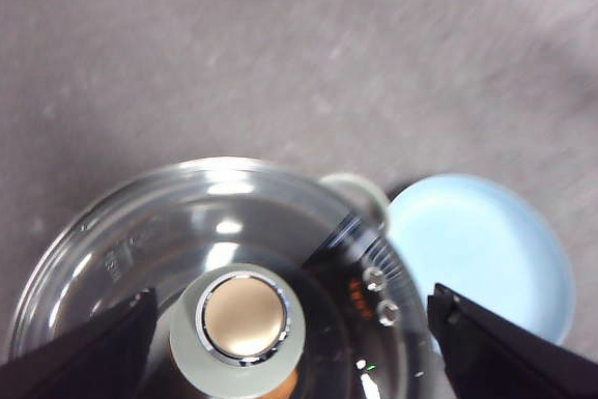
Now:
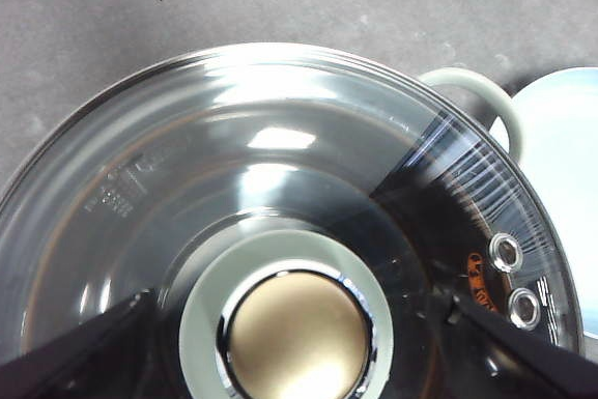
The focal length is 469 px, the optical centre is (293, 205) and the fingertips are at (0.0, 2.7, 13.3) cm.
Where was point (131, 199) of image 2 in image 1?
[123, 268]
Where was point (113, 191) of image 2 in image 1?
[113, 260]
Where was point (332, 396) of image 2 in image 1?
[264, 346]
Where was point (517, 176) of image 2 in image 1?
[382, 240]
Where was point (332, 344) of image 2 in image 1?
[264, 315]
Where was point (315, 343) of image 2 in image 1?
[254, 315]
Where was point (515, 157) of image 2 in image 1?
[386, 231]
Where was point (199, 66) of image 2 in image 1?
[176, 173]
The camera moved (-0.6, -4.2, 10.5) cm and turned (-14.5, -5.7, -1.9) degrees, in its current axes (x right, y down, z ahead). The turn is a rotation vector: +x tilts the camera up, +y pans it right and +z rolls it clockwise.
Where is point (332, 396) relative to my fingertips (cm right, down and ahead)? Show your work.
Match in image 1: (264, 346)
Lens distortion: small
Without the rotation = (264, 346) rotated by (14.5, 5.7, 1.9) degrees = (309, 223)
Disparity in y = 223 - 396 = -173 px
Pixels from centre = 223 - 205 = 18 px
Depth = (focal length * move down - pixels from centre * move ahead) / disparity = (469 * (-4.2) - 18 * 10.5) / (-173) = (-1969.8 - 189) / (-173) = -2158.8 / (-173) = 12.5 cm
Right of the camera = (x - centre x) * depth / focal length = (332 - 293) * 12.5 / 469 = 1.0 cm
Down from the camera = (y - centre y) * depth / focal length = (396 - 205) * 12.5 / 469 = 5.1 cm
From the fingertips = (right, down, depth) - fingertips = (1.0, 5.1, 12.5) - (0.0, 2.7, 13.3) = (1.0, 2.4, -0.8) cm
Would the fingertips close on that exact spot? no
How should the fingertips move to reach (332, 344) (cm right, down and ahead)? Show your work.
Match in image 1: (264, 315)
Lens distortion: small
Without the rotation = (264, 315) rotated by (14.5, 5.7, 1.9) degrees = (310, 194)
Disparity in y = 194 - 344 = -150 px
Pixels from centre = 194 - 205 = -11 px
Depth = (focal length * move down - pixels from centre * move ahead) / disparity = (469 * (-4.2) - (-11) * 10.5) / (-150) = (-1969.8 - (-115.5)) / (-150) = -1854.3 / (-150) = 12.4 cm
Right of the camera = (x - centre x) * depth / focal length = (332 - 293) * 12.4 / 469 = 1.0 cm
Down from the camera = (y - centre y) * depth / focal length = (344 - 205) * 12.4 / 469 = 3.7 cm
From the fingertips = (right, down, depth) - fingertips = (1.0, 3.7, 12.4) - (0.0, 2.7, 13.3) = (1.0, 1.0, -0.9) cm
Would the fingertips close on that exact spot? yes
